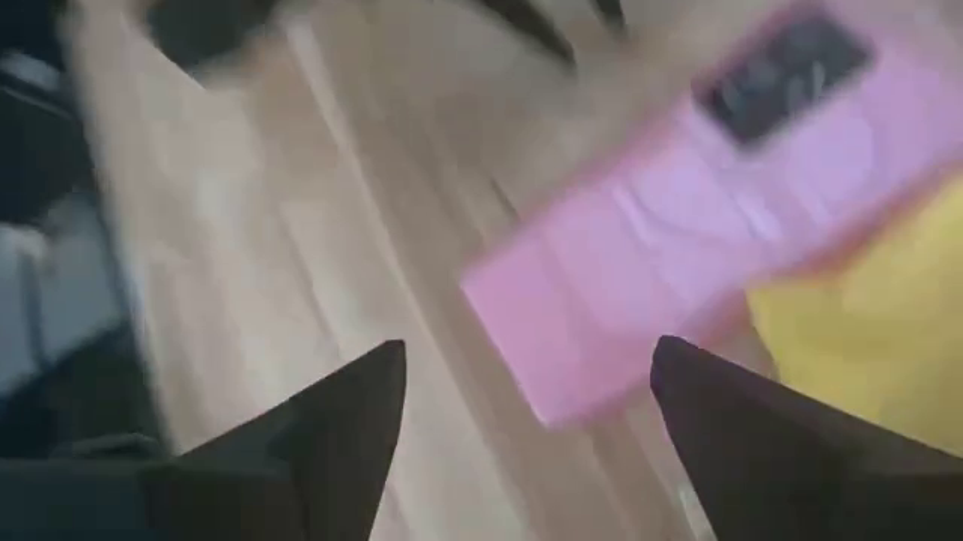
[request] How far apart are the jaw tips and the phone @ (700, 226)?
a. 33.3 centimetres
b. 13.1 centimetres
c. 8.2 centimetres
d. 20.9 centimetres
[reply] c
